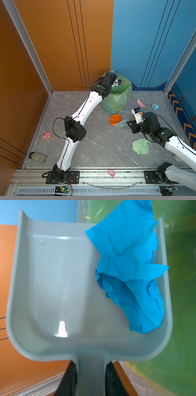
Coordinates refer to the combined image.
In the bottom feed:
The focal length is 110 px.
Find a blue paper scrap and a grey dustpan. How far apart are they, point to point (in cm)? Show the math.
Blue paper scrap: at (129, 276), depth: about 8.6 cm
Grey dustpan: at (56, 285), depth: about 10.6 cm
Offset across the image: about 6.4 cm
Depth offset = 10.6 - 8.6 = 2.0 cm
Total distance = sqrt(offset across the image^2 + depth offset^2) = sqrt(6.4^2 + 2.0^2) = 6.7 cm
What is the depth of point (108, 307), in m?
0.104
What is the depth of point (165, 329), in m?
0.081
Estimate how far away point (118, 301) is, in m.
0.091
